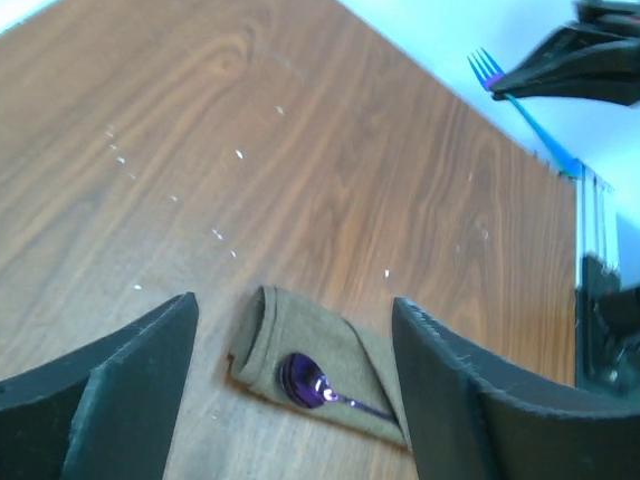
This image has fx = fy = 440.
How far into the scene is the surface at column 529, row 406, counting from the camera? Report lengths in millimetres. 62
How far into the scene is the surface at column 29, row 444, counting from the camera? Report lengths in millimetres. 61
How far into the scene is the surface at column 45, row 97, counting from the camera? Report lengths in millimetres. 362
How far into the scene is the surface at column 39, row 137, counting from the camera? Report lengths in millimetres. 347
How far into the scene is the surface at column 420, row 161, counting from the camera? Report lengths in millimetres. 565
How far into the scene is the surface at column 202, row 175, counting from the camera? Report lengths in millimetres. 404
